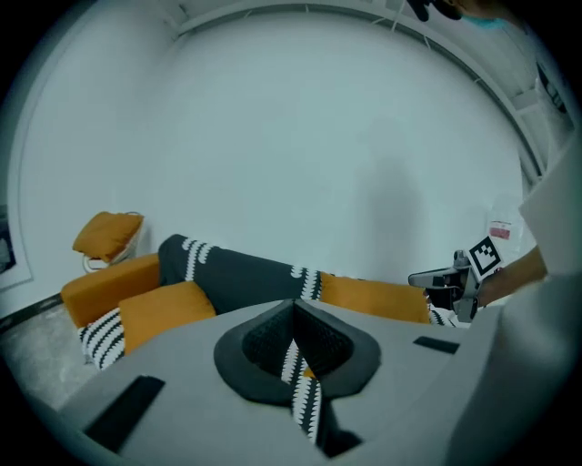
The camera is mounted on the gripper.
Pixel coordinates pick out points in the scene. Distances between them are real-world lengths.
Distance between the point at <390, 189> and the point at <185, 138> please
about 114.0 cm
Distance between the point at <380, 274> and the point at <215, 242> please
about 84.6 cm
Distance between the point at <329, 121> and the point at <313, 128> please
about 8.7 cm
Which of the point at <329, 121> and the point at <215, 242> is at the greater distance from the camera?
the point at <215, 242>
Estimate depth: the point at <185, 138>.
about 60.7 cm
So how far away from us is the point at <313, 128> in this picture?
about 53.8 cm
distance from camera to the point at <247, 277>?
about 58.7 cm
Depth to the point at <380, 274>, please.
about 58.3 cm
